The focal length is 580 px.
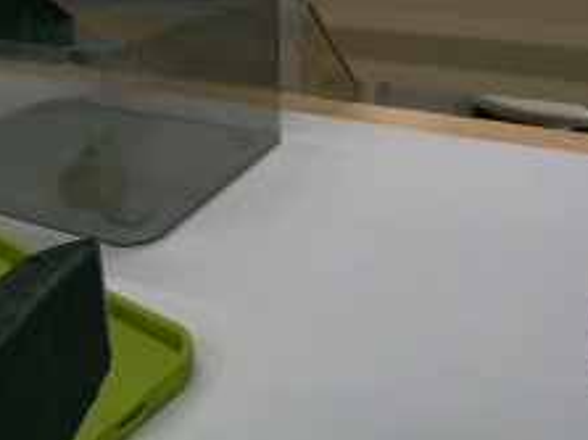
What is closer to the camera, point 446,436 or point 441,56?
point 446,436

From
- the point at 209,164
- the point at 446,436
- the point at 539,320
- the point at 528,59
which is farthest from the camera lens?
the point at 528,59

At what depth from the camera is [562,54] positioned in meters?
1.28

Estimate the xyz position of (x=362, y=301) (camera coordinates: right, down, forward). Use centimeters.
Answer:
(2.9, 3.5, 24.1)

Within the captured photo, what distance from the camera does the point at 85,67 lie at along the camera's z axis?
0.771ft

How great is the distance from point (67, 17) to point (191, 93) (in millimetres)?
223

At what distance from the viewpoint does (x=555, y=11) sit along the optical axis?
1.24 meters

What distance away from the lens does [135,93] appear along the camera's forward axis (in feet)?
0.81

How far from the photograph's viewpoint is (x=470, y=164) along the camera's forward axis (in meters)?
0.35

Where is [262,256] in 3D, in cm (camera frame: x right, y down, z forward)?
(-1.5, 1.8, 27.2)

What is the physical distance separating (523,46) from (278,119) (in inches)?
44.13

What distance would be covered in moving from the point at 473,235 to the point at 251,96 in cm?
15.0

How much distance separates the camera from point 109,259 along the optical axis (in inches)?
10.81

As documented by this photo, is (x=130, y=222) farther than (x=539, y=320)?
Yes

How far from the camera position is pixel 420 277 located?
255 mm

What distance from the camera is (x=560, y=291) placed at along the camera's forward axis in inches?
9.54

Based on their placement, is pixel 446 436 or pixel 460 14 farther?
pixel 460 14

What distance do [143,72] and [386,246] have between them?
0.14m

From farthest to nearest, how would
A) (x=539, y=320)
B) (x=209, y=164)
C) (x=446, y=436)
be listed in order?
(x=209, y=164), (x=539, y=320), (x=446, y=436)

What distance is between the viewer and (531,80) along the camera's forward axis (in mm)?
1337

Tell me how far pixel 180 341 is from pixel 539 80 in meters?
1.33

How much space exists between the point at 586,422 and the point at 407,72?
1.37m

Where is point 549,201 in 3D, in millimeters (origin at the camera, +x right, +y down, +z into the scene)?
(140, -10, 311)
